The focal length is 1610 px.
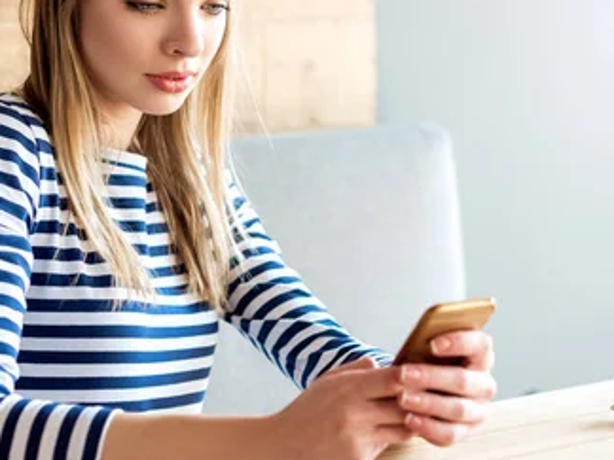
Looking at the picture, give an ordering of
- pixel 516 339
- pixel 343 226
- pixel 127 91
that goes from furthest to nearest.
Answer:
pixel 516 339
pixel 343 226
pixel 127 91

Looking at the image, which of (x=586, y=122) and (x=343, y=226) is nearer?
(x=343, y=226)

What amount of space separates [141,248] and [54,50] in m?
0.21

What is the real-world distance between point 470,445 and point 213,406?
0.87 metres

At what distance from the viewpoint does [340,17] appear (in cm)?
265

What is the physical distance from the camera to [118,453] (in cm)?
119

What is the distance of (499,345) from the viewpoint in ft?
9.59

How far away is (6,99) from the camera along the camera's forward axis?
152cm

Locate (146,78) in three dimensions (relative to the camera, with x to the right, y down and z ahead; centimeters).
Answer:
(-15, -14, 153)

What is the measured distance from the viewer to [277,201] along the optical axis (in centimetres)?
229

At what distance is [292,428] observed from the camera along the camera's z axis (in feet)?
3.91

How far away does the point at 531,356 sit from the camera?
2978 mm

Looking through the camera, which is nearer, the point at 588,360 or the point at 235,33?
the point at 235,33

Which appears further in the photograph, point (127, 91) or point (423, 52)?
point (423, 52)

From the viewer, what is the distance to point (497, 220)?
2925 mm

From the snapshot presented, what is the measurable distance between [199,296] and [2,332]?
1.16 feet

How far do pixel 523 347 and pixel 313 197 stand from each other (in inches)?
31.0

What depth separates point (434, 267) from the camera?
2508 millimetres

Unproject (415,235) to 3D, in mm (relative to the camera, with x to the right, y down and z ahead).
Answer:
(168, 9, 2476)

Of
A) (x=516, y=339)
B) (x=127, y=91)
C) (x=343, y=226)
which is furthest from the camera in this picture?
(x=516, y=339)

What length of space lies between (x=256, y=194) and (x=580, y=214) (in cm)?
99

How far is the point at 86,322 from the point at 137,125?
0.25 meters

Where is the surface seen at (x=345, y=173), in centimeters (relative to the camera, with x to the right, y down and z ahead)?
(6, -8, 239)
